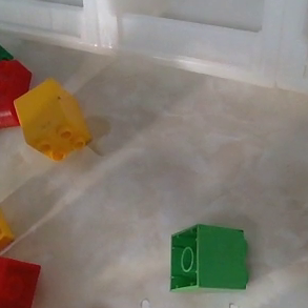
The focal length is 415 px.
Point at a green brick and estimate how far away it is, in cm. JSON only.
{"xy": [208, 258], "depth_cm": 20.7}
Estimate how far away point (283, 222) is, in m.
0.23
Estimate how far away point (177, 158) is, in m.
0.27
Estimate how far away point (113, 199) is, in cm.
26.7
